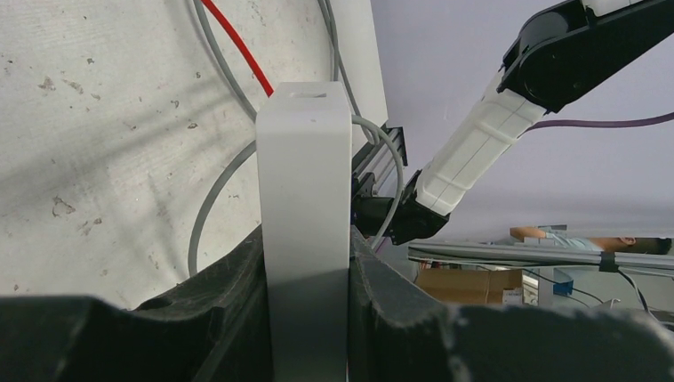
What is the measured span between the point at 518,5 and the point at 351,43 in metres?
0.302

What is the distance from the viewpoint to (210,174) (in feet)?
1.109

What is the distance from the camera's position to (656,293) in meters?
0.762

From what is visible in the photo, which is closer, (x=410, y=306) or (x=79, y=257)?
(x=410, y=306)

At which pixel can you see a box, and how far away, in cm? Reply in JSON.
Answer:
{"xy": [306, 209], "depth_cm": 9.5}

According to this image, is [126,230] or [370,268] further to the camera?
[126,230]

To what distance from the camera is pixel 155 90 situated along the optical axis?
0.284 meters

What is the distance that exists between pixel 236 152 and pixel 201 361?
329mm

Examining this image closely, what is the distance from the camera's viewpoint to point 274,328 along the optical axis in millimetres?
109

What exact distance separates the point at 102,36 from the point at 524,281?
0.922 m

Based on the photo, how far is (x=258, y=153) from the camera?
0.089 metres

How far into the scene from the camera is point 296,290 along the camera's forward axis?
0.341 ft

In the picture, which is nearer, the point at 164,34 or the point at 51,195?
the point at 51,195

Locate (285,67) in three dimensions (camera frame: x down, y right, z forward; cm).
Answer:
(-14.4, -6.0, 44.6)

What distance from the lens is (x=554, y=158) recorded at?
0.813 metres

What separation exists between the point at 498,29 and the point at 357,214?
1.392 feet

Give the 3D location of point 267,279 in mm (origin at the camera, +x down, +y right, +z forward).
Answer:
(23, -19, 102)

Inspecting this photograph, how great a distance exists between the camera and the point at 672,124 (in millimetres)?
712
